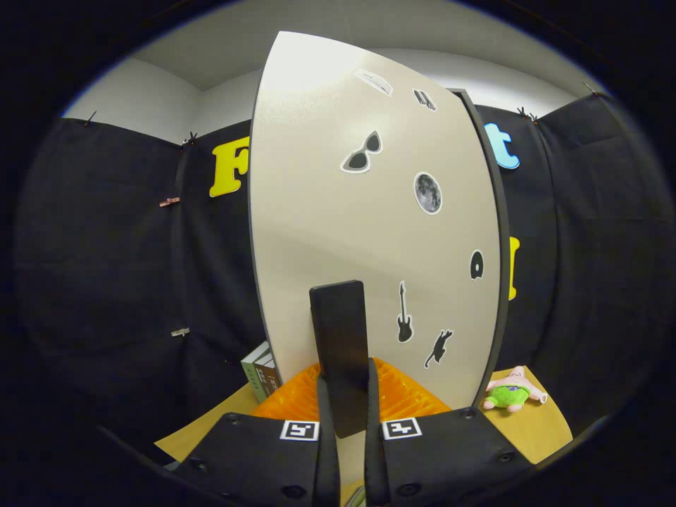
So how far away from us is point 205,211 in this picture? Approximately 92.9 centimeters
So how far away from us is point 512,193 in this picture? Approximately 62.6 centimeters
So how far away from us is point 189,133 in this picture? Approximately 106.5 centimeters
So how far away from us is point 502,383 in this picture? Approximately 35.6 centimeters
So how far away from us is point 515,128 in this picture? Approximately 58.2 centimeters
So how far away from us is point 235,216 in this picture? Approximately 88.8 centimeters
